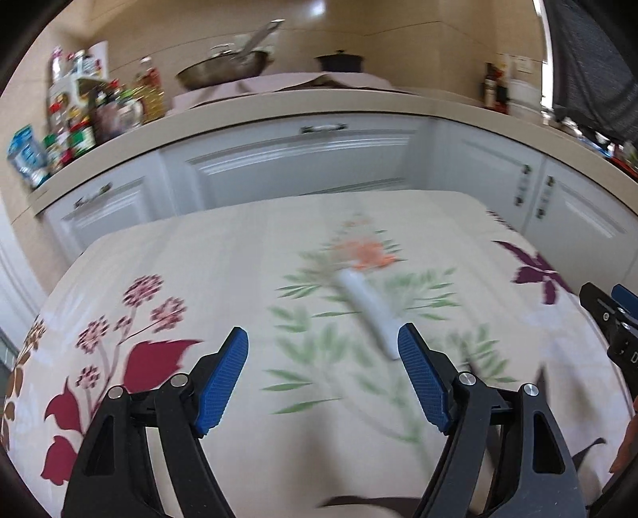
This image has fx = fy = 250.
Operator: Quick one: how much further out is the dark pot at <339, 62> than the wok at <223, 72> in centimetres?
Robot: Along the depth axis, the dark pot at <339, 62> lies beyond the wok at <223, 72> by 15.7 cm.
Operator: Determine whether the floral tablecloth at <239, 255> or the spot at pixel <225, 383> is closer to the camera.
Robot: For the floral tablecloth at <239, 255> versus the spot at pixel <225, 383>, closer to the camera is the spot at pixel <225, 383>.
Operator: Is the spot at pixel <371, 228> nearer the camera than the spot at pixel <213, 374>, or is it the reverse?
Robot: Looking at the spot at pixel <371, 228> and the spot at pixel <213, 374>, the camera sits closer to the spot at pixel <213, 374>.
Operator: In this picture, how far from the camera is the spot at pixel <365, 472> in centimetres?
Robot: The photo places the spot at pixel <365, 472> at a depth of 10.0 cm.
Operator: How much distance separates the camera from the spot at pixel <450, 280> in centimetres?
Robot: Looking through the camera, the spot at pixel <450, 280> is about 21.7 cm away.
